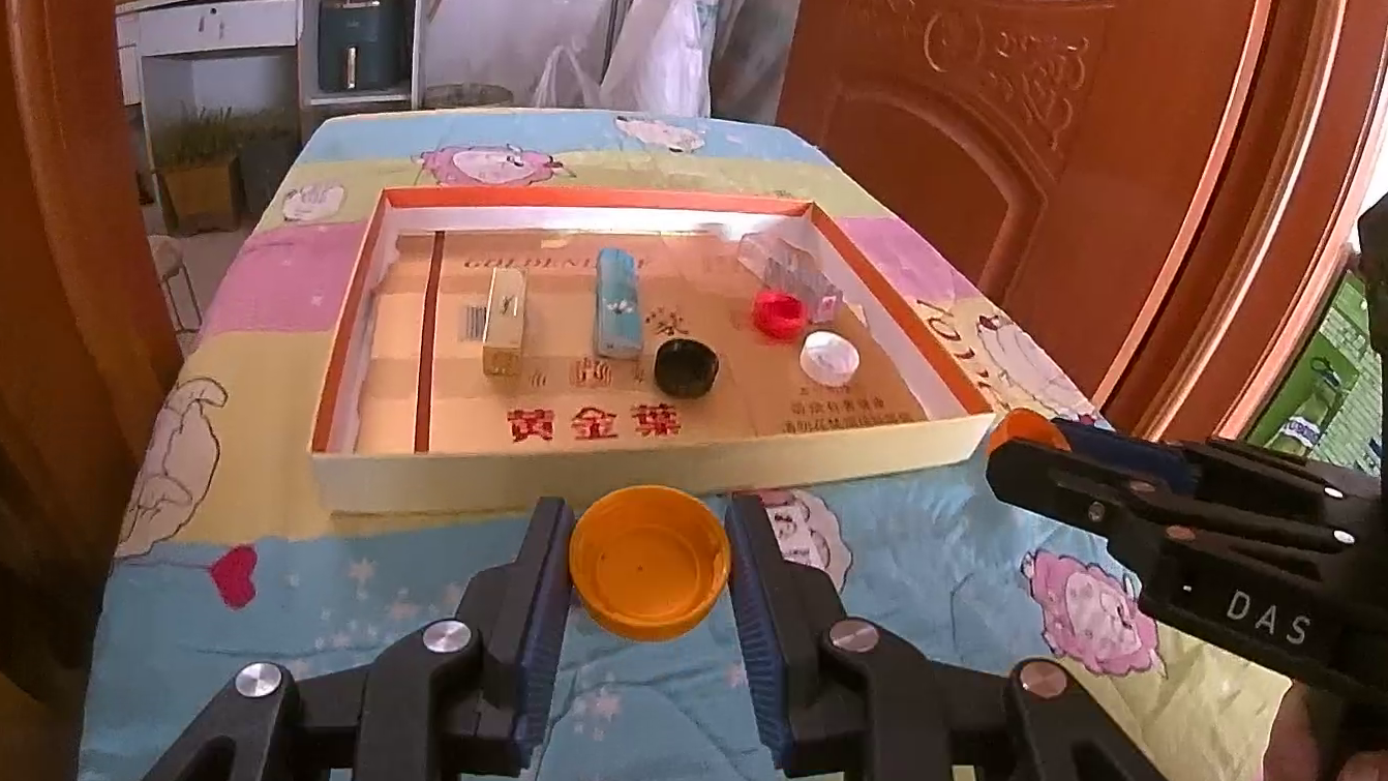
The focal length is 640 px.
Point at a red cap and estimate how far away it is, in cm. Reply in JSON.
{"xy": [779, 317], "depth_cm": 34.0}
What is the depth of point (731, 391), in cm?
30.7
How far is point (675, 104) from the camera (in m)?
1.48
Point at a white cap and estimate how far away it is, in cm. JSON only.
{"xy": [831, 358], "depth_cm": 32.2}
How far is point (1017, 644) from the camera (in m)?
0.21
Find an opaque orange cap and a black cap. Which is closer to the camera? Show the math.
Opaque orange cap: pixel (650, 570), depth ≈ 11.6 cm
Black cap: pixel (686, 368), depth ≈ 29.9 cm
Depths: 11.6 < 29.9
Answer: opaque orange cap
